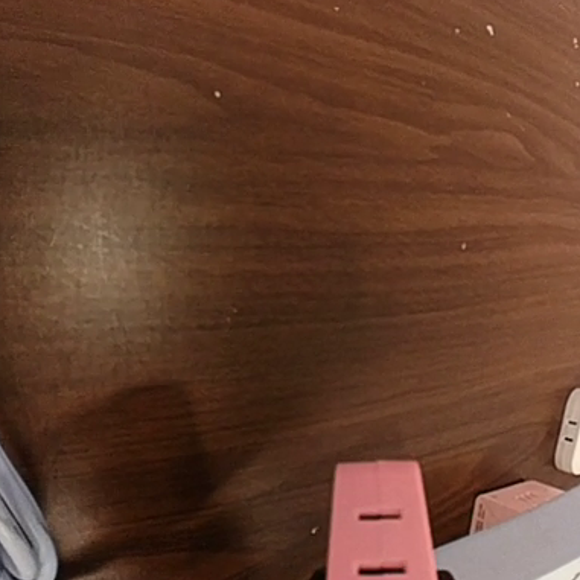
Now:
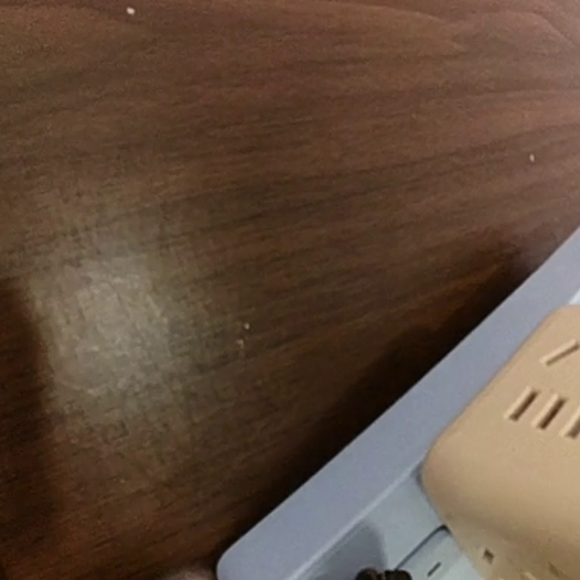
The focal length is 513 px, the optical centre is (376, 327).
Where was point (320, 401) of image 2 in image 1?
[264, 367]
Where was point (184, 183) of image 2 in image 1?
[222, 216]
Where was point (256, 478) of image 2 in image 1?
[213, 401]
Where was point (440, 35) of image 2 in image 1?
[421, 145]
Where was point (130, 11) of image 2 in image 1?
[217, 94]
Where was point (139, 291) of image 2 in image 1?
[180, 273]
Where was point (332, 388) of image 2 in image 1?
[274, 362]
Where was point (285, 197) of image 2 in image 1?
[279, 239]
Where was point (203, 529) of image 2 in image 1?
[174, 420]
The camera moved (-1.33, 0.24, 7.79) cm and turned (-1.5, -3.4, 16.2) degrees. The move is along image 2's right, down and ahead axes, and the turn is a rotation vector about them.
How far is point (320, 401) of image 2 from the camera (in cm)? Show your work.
Same point in image 1: (264, 367)
Lens distortion: small
Without the rotation = (264, 367) rotated by (1.5, 3.4, -16.2) degrees = (309, 378)
Shift in y = 378 - 401 = -23 px
Pixels from centre = 378 - 327 = 51 px
Depth = (focal length * move down - pixels from centre * move ahead) / shift = (513 * 0.24 - 51 * 7.79) / (-23) = (123.12 - 397.29) / (-23) = -274.17 / (-23) = 11.9 cm
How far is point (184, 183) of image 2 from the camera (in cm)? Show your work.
Same point in image 1: (222, 216)
Lens distortion: too large to triangulate
Depth by eye ≈ 10.7 cm
